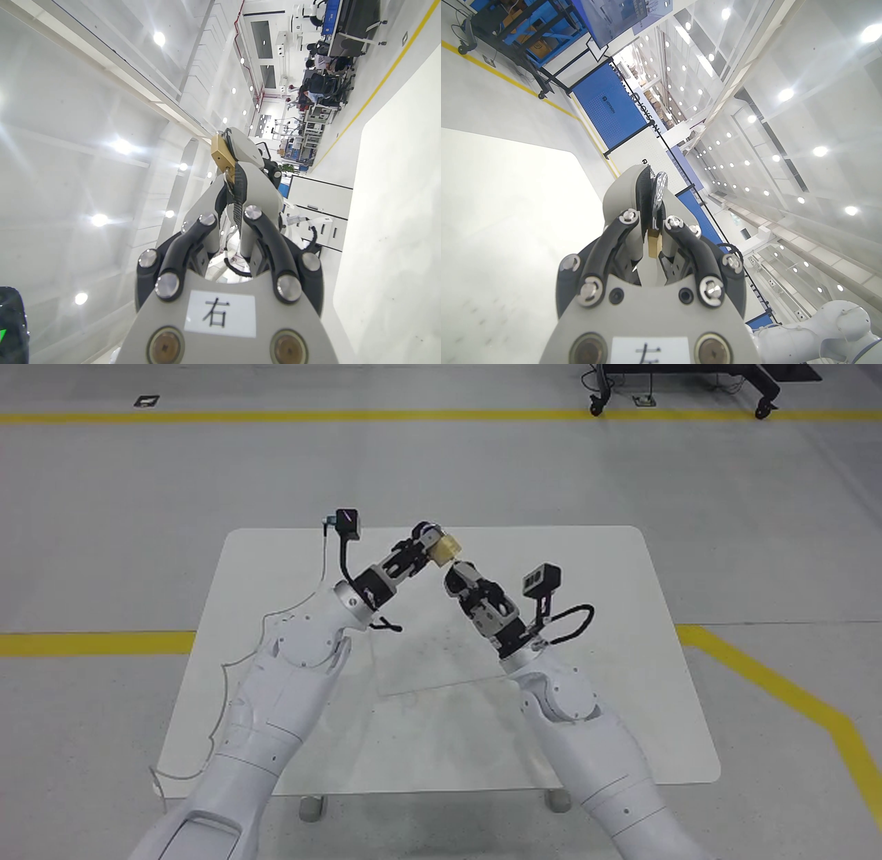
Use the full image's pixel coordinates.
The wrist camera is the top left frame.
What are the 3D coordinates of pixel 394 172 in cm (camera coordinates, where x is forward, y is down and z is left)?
(33.6, 0.0, -38.5)

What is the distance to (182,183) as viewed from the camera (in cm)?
519.9

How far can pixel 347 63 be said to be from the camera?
12.409 ft

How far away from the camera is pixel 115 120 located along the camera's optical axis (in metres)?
3.186

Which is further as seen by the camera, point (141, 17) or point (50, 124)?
point (141, 17)

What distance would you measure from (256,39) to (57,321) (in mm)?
9430

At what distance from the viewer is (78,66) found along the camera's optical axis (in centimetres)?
244.0

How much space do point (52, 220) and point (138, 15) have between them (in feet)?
13.852

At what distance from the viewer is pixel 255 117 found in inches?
303.98

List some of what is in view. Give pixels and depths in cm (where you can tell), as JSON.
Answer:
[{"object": "lock", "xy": [221, 152], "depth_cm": 16.6}, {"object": "key", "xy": [227, 178]}, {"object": "white label", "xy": [221, 315], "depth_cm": 5.5}]

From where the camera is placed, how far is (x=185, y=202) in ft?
17.373

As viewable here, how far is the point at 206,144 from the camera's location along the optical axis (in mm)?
5515

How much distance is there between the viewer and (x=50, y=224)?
8.334 ft

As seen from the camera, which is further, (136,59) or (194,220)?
(136,59)

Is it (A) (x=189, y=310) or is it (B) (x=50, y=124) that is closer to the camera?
(A) (x=189, y=310)

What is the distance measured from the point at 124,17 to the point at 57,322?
6104 millimetres

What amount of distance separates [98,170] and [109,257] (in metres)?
2.226

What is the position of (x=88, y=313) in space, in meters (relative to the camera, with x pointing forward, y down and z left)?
(3.243, 3.155, 2.916)
